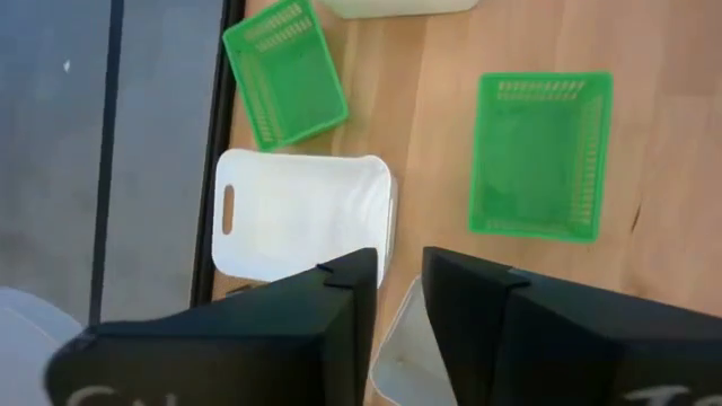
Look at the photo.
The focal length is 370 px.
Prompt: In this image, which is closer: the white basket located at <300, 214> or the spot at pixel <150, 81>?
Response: white basket located at <300, 214>

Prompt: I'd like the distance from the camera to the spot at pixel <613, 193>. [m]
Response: 0.347

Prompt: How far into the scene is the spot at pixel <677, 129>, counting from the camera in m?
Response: 0.333

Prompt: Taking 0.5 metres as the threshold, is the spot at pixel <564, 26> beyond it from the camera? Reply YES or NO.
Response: NO

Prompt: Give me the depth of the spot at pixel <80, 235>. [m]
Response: 1.515

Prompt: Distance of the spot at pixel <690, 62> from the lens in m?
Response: 0.329

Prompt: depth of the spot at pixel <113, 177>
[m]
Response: 1.448

